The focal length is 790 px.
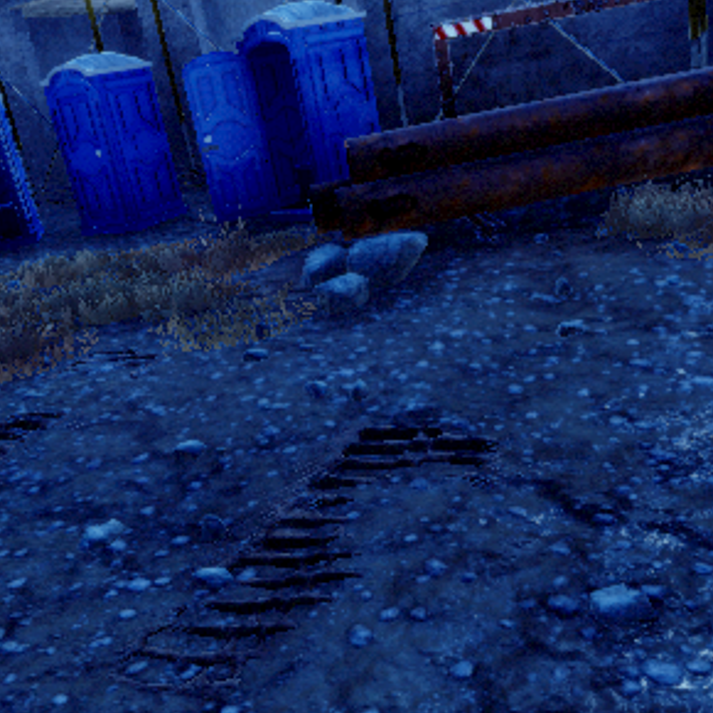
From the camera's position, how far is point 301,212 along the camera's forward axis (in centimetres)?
942

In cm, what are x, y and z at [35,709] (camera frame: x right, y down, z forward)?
(-103, 112, 253)

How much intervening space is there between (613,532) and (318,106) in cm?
690

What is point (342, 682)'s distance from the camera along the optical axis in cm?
240

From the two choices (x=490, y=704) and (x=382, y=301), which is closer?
(x=490, y=704)

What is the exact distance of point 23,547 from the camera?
11.7 feet

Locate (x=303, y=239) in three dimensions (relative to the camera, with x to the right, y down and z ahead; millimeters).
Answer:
(-558, -1215, 8026)

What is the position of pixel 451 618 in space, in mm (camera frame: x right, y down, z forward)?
(298, 833, 2572)

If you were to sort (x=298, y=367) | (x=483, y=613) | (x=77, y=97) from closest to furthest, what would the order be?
(x=483, y=613) → (x=298, y=367) → (x=77, y=97)

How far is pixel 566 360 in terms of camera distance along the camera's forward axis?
172 inches

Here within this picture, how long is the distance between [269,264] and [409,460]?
4383 mm

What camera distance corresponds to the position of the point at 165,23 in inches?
500

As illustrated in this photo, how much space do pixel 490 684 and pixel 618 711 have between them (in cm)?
35

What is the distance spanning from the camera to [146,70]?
11.0m

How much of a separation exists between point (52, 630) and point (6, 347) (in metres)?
3.59

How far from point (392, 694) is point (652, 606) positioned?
0.85 meters

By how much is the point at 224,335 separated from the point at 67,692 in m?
3.29

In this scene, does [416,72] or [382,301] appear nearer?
[382,301]

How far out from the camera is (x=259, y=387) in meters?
4.71

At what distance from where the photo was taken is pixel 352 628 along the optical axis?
2.61m

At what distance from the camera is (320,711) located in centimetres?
230

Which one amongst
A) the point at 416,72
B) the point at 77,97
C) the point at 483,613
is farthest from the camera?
the point at 416,72
